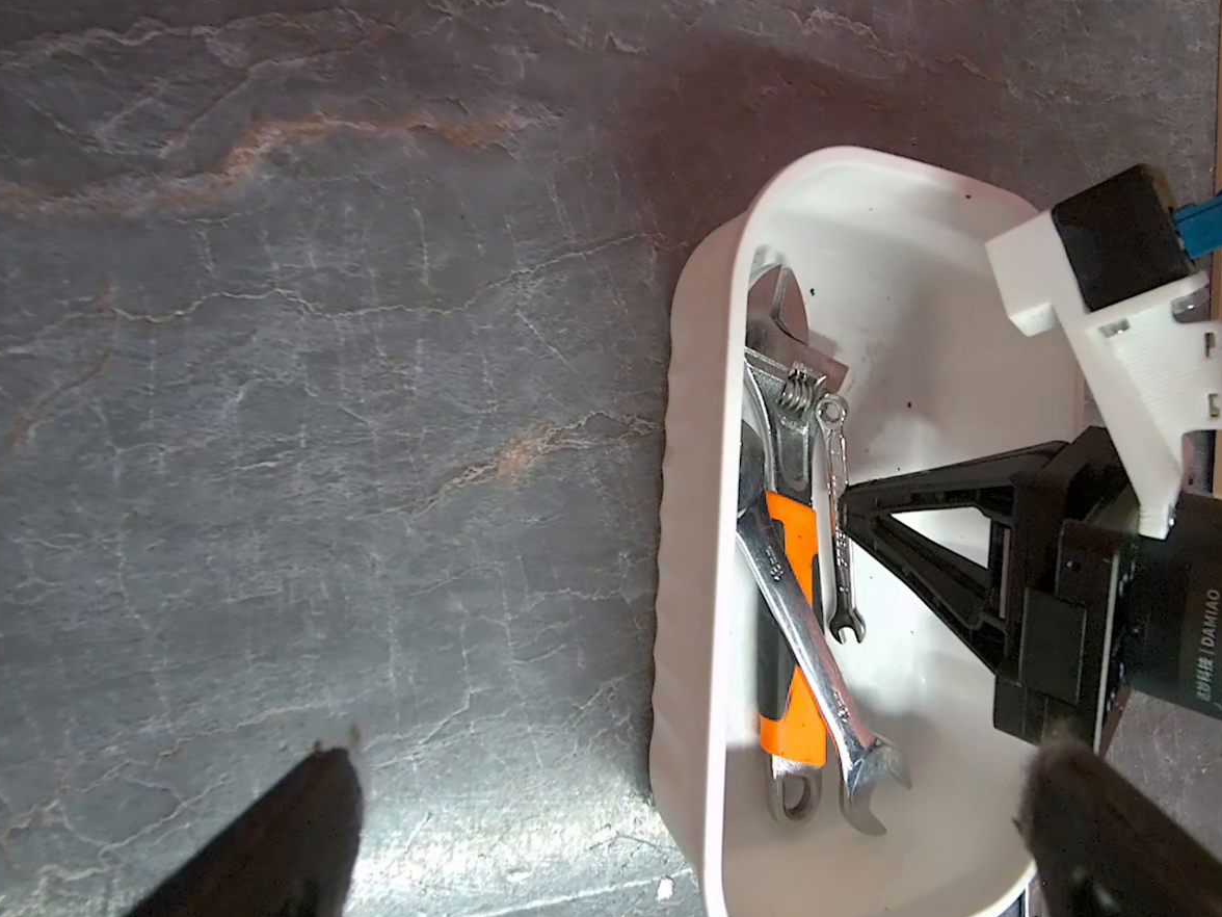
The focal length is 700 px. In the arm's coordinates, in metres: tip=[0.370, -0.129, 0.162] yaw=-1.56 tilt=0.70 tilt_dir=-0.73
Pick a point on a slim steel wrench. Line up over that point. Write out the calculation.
Slim steel wrench: at (834, 465)
Going straight down, the gripper lands at: (465, 563)
Offset right in the picture ≈ 0.145 m
Offset up in the picture ≈ 0.023 m
Picture right, in the arm's axes = (cos(yaw), sin(yaw)) = (cos(-1.56), sin(-1.56)) = (0.011, -1.000)
Picture up, in the arm's axes = (-sin(yaw), cos(yaw)) = (1.000, 0.011)
Move = offset right × picture right + offset up × picture up = 0.145 × (0.011, -1.000) + 0.023 × (1.000, 0.011) = (0.025, -0.145) m
New position = tip + move = (0.370, -0.129) + (0.025, -0.145) = (0.395, -0.274) m
Length of the move = √(0.025² + (-0.145)²) = 0.147 m
Lined up before moving (within 0.02 m)? 0.147 ≥ 0.02, so no
